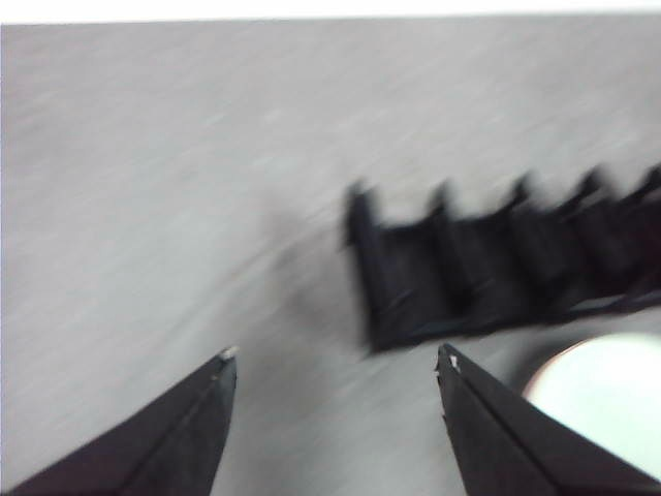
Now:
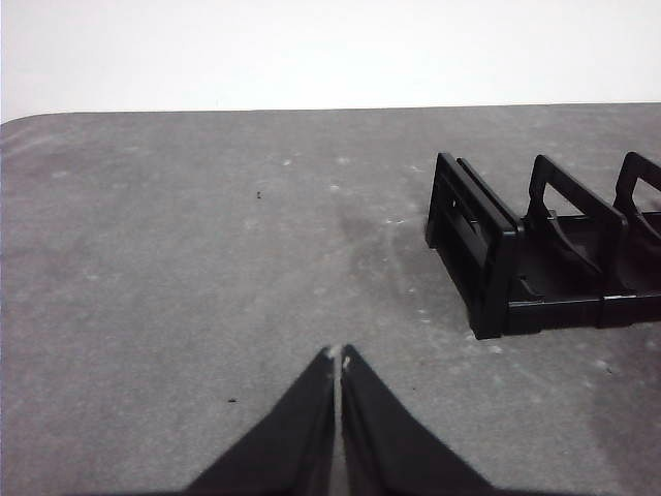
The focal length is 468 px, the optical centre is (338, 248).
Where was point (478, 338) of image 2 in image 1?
[371, 353]
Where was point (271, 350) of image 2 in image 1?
hidden
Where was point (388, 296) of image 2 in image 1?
[302, 310]
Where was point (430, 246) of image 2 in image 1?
[345, 248]
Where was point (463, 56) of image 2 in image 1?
out of view
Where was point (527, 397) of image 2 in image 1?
[394, 413]
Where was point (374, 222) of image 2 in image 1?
[298, 214]
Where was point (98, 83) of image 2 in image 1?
out of view
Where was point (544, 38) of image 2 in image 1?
out of view
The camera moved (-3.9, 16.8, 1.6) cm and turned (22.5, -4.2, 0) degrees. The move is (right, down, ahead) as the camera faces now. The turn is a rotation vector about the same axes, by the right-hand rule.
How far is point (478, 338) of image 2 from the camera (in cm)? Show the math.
In image 1: (371, 353)
Lens distortion: small
Without the rotation = (371, 353) rotated by (-22.5, 4.2, 0) degrees = (416, 580)
Parallax in y = 580 - 338 = 242 px
Pixels from centre = 580 - 248 = 332 px
Depth = (focal length * move down - pixels from centre * move ahead) / parallax = (468 * 16.8 - 332 * 1.6) / 242 = (7862.4 - 531.2) / 242 = 7331.2 / 242 = 30.3 cm
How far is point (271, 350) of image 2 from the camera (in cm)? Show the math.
In image 1: hidden, so can't triangulate
Depth by eye: about 28.7 cm
